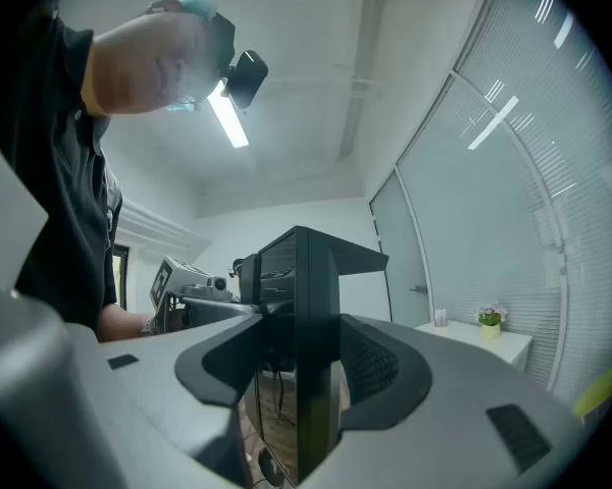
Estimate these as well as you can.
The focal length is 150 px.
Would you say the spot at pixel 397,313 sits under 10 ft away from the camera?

Yes

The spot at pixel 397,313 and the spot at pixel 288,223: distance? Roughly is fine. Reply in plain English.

I'd say 7 ft.

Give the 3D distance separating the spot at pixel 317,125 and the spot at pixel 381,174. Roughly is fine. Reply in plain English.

About 4 ft apart.

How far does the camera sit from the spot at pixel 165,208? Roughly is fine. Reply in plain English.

The spot at pixel 165,208 sits about 6 ft away.

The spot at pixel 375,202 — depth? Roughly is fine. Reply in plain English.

Roughly 7 ft.

